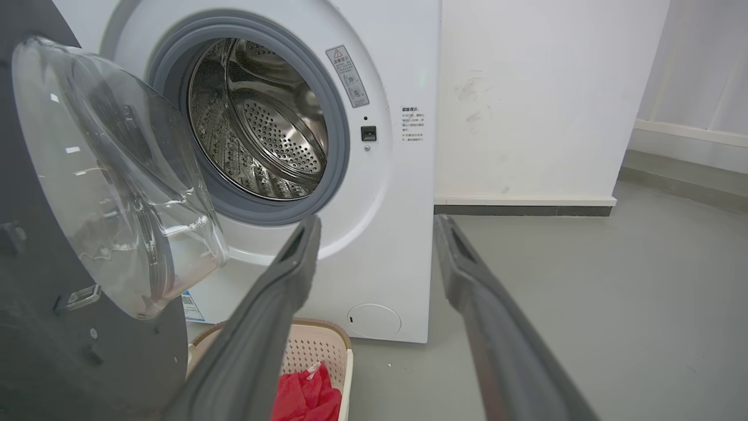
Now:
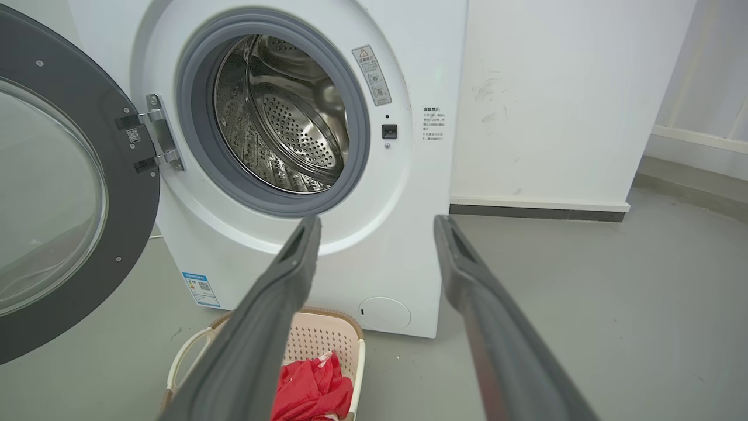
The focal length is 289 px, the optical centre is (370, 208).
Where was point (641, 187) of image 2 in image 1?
[627, 181]
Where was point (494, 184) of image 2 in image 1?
[481, 183]
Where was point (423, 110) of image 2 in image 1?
[401, 110]
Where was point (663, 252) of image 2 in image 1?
[651, 245]
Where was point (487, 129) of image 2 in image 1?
[472, 129]
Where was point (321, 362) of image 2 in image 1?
[310, 374]
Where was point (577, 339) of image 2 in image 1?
[569, 336]
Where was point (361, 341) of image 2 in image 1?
[349, 351]
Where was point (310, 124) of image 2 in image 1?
[292, 129]
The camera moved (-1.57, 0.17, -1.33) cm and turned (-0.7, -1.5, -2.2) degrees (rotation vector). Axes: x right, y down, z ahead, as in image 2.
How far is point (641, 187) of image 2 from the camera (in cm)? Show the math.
Same point in image 1: (627, 181)
Lens distortion: too large to triangulate
Depth ≈ 126.5 cm
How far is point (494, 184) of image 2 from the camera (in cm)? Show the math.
Same point in image 1: (481, 183)
Lens distortion: small
Without the rotation = (481, 183) rotated by (0.7, 1.5, 2.2) degrees = (491, 184)
Shift in x = 491 - 494 = -3 px, too small to triangulate
Depth ≈ 106.0 cm
